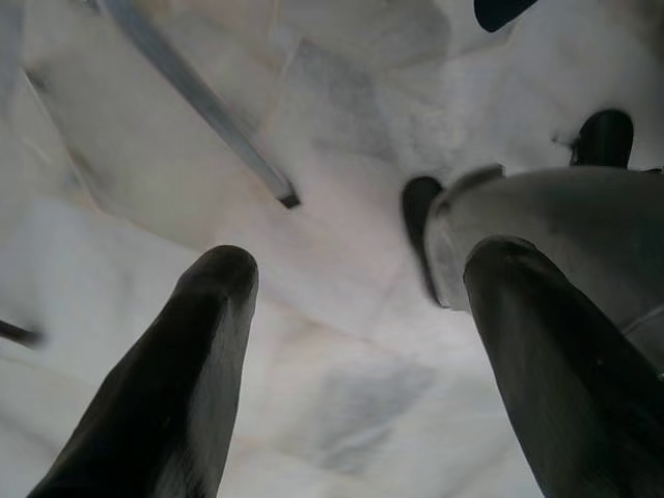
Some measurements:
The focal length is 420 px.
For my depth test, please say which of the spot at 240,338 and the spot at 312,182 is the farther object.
the spot at 312,182
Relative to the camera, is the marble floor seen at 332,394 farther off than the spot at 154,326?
yes
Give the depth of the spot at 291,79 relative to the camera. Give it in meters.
0.543 m
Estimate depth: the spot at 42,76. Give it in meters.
0.552 m
